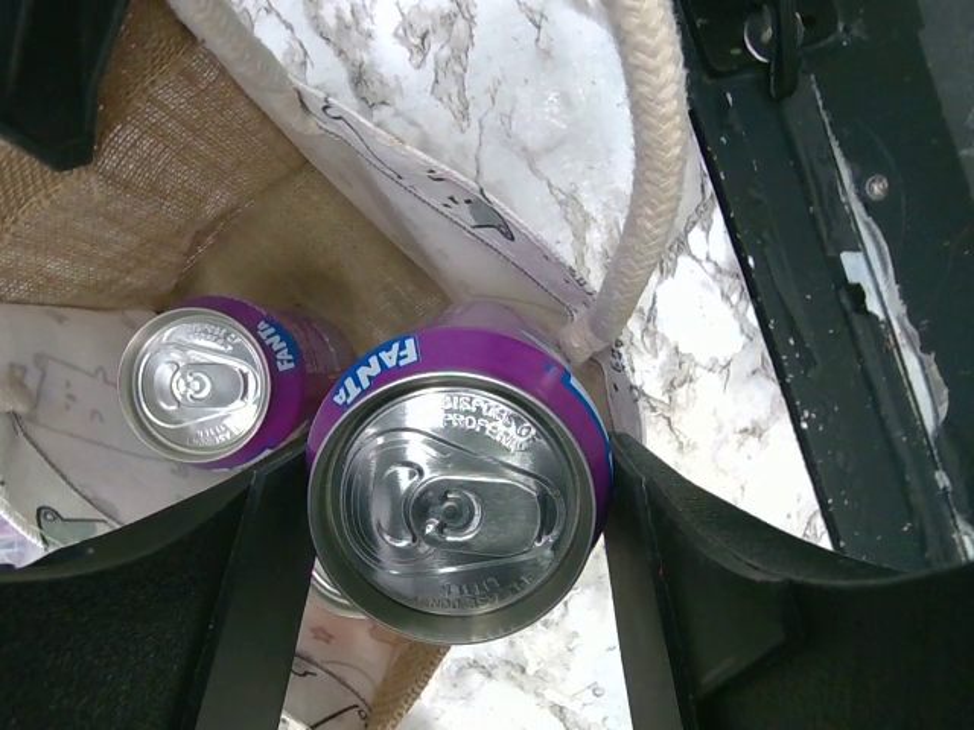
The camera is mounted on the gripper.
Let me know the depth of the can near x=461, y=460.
11.3 cm.
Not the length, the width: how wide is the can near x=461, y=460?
6.2 cm.
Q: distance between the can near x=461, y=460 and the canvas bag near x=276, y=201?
25.3 cm.
